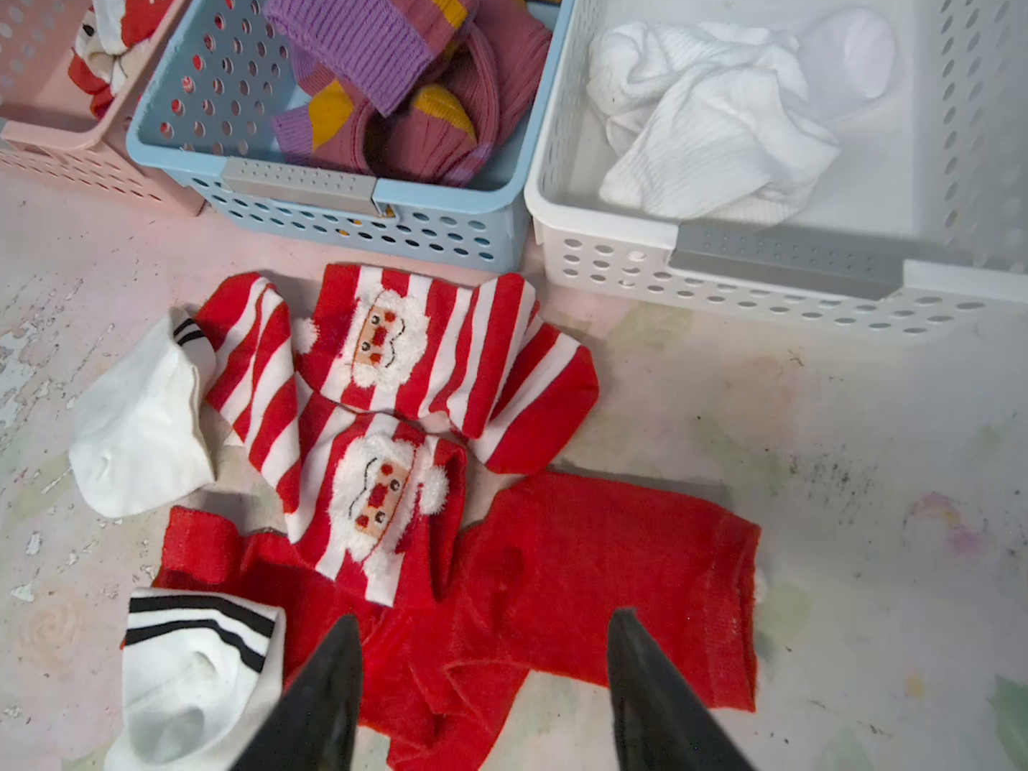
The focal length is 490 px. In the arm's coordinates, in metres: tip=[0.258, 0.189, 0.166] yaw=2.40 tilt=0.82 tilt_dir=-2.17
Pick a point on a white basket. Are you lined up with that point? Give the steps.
White basket: at (804, 273)
Going straight down, the gripper lands at: (521, 582)
Gap right in the image ≈ 0.117 m
Gap up in the image ≈ 0.108 m
Image right, in the arm's axes = (cos(yaw), sin(yaw)) = (cos(2.40), sin(2.40)) = (-0.737, 0.675)
Image up, in the arm's axes = (-sin(yaw), cos(yaw)) = (-0.675, -0.737)
Move = gap right * image right + gap up * image up = 0.117 * (-0.737, 0.675) + 0.108 * (-0.675, -0.737) = (-0.159, -0.001) m
New position = tip + move = (0.258, 0.189) + (-0.159, -0.001) = (0.099, 0.188) m
Distance to move = sqrt((-0.159)^2 + (-0.001)^2) = 0.159 m
Lined up (within 0.02 m)? 0.159 >= 0.02, so no
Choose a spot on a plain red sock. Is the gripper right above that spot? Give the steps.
Plain red sock: at (596, 564)
Going straight down, the gripper lands at: (521, 582)
Gap right in the image ≈ 0.035 m
Gap up in the image ≈ 0.008 m
Image right, in the arm's axes = (cos(yaw), sin(yaw)) = (cos(2.40), sin(2.40)) = (-0.737, 0.675)
Image up, in the arm's axes = (-sin(yaw), cos(yaw)) = (-0.675, -0.737)
Move = gap right * image right + gap up * image up = 0.035 * (-0.737, 0.675) + 0.008 * (-0.675, -0.737) = (-0.031, 0.018) m
New position = tip + move = (0.258, 0.189) + (-0.031, 0.018) = (0.227, 0.207) m
Distance to move = sqrt((-0.031)^2 + 0.018^2) = 0.036 m
Lined up (within 0.02 m)? 0.036 >= 0.02, so no
